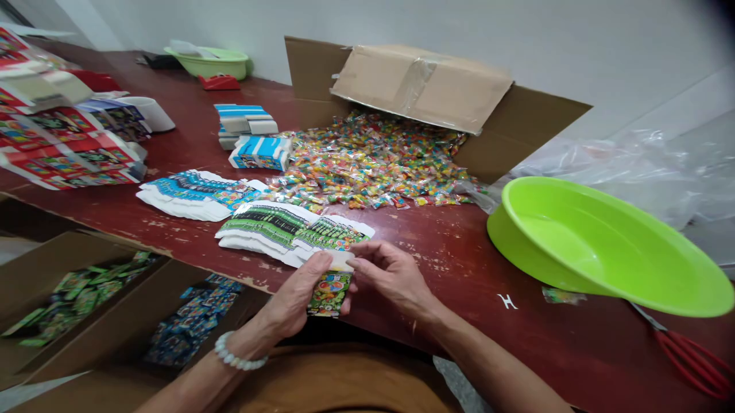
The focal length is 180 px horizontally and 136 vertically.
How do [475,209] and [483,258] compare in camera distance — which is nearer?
[483,258]

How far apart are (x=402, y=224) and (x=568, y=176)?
47.6cm

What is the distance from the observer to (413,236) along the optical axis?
0.413 metres

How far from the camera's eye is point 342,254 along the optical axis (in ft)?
0.832

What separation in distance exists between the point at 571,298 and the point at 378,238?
40.6cm

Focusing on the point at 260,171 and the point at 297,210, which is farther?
the point at 260,171

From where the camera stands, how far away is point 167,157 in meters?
0.494

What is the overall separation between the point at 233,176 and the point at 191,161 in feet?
0.468

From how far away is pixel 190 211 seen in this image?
36.0 centimetres

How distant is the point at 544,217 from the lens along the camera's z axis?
1.583 ft

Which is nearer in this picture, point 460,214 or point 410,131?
point 460,214

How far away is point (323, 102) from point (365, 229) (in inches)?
21.15

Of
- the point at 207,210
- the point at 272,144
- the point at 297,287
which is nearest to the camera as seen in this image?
the point at 297,287

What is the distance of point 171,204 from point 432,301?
20.10 inches

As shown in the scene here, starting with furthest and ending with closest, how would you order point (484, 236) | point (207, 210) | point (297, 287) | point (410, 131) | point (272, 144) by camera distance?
1. point (410, 131)
2. point (272, 144)
3. point (484, 236)
4. point (207, 210)
5. point (297, 287)

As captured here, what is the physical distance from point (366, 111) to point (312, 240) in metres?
0.563

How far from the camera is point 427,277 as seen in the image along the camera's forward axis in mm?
350

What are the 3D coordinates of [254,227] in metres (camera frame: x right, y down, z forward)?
(-0.205, 0.058, 0.335)

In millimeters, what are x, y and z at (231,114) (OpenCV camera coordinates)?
(-347, -306, 465)

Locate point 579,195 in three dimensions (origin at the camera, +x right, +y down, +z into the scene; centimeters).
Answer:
(54.6, -3.0, 46.2)

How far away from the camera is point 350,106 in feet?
1.974

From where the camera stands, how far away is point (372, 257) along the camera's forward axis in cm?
27.7

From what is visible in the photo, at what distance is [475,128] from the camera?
412 mm
